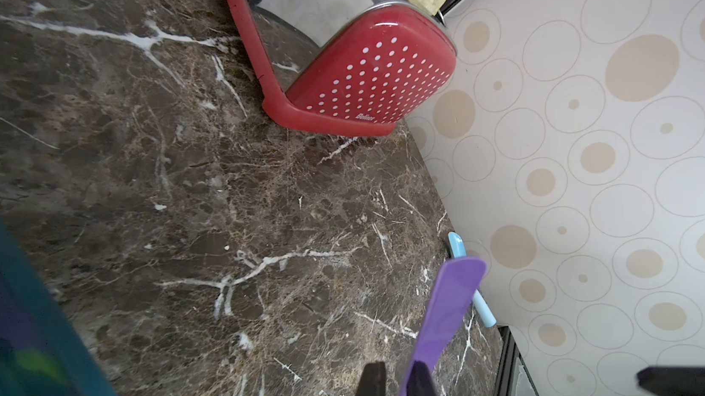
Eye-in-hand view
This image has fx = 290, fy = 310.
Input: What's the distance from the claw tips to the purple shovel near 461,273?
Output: about 4.0 cm
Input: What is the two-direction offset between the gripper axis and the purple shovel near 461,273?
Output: 2.0 cm to the right / 3.4 cm up
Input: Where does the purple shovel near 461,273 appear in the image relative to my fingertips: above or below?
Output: above
